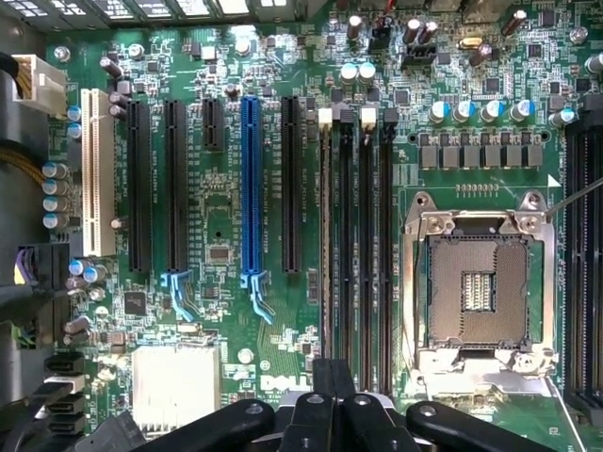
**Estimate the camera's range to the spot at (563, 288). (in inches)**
7.4

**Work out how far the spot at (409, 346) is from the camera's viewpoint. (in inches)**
7.6

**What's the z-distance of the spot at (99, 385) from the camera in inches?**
8.1

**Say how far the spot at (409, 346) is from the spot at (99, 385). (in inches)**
6.8

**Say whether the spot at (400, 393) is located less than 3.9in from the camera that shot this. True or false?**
False.

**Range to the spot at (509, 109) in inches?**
7.4

